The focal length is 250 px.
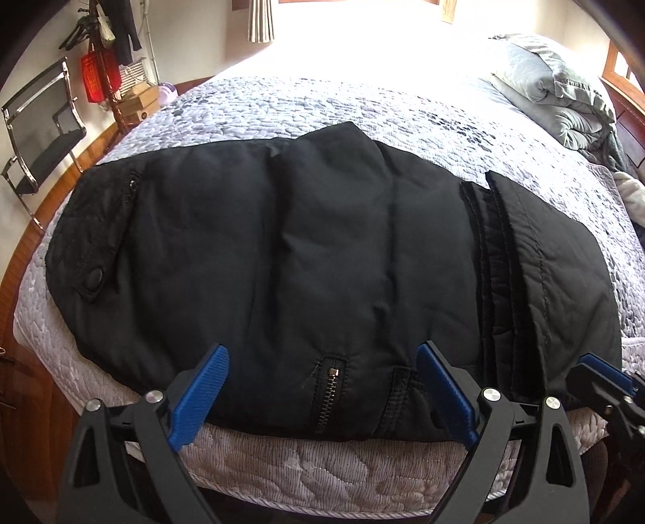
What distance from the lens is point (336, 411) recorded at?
111 millimetres

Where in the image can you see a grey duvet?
(552, 88)

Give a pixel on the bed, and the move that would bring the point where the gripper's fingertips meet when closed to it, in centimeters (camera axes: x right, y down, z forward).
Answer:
(306,464), offset (-0.9, 8.2, -1.1)

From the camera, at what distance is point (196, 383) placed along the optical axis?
0.08 meters

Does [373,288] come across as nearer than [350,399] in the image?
No

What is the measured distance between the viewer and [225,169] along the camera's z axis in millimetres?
179

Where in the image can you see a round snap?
[95, 277]

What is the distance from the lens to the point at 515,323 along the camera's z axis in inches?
4.96

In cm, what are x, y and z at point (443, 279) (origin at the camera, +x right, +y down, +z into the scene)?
(7.6, 0.3, 14.2)

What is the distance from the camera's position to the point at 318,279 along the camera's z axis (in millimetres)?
139

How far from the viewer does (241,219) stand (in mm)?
161

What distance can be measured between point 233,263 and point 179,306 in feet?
0.14

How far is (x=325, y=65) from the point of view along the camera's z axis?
60.9 cm

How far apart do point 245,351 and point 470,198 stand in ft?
0.67

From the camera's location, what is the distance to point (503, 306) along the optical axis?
13.8 centimetres

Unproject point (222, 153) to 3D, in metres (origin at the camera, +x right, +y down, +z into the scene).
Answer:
(-0.088, -0.106, 0.187)

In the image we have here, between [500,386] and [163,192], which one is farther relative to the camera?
[163,192]

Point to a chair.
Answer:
(40, 132)

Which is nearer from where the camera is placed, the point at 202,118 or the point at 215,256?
the point at 215,256

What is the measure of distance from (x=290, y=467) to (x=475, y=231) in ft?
0.68

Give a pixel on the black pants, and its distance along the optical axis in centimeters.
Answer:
(306, 257), 14.5 centimeters

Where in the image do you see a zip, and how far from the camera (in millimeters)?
[329,397], 113 millimeters
